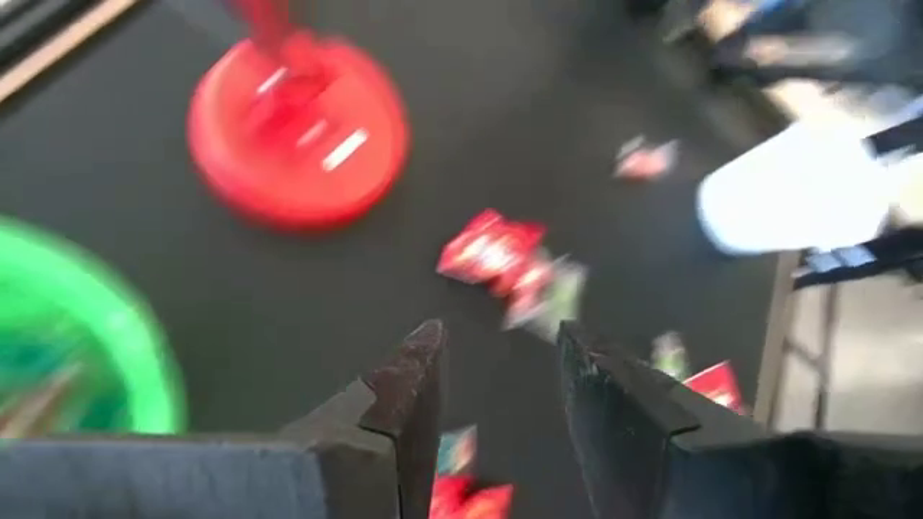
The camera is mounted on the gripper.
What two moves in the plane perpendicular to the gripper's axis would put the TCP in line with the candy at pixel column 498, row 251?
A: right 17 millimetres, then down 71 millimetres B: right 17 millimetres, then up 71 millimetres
A
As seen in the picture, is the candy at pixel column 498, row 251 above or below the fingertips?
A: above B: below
A
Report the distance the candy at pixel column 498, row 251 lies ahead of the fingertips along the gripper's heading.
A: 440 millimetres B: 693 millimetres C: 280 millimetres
C
